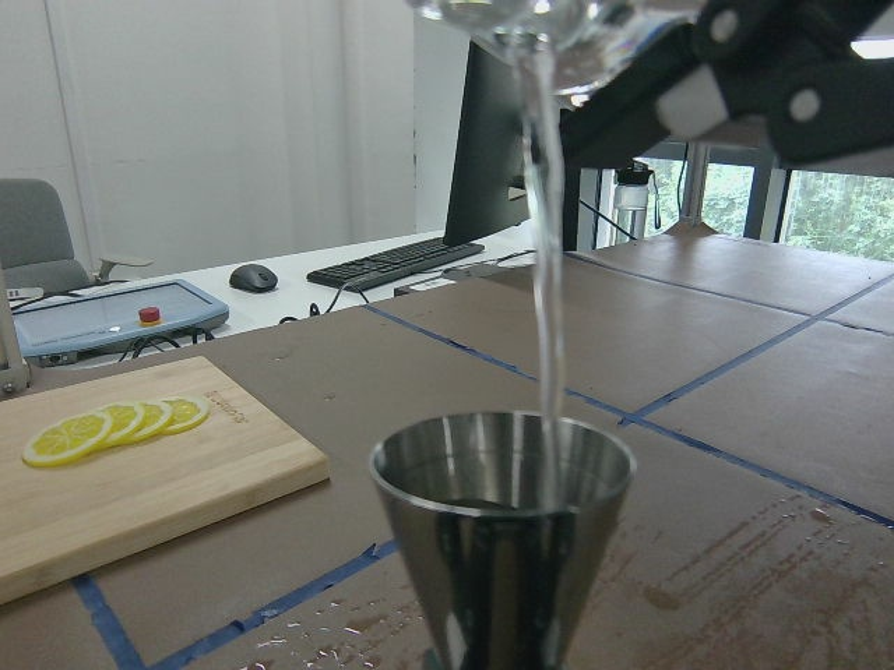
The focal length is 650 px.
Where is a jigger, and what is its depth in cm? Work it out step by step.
Location: (500, 550)
Opposite edges: (397, 540), (606, 540)
Size in the image = 606 − 397 = 209 px
True size ≈ 3.5 cm
Distance = focal length × true size ÷ size in the image = 650 × 3.5 ÷ 209 = 10.9 cm
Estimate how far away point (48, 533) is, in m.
0.366
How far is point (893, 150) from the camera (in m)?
0.096
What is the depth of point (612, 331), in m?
0.743
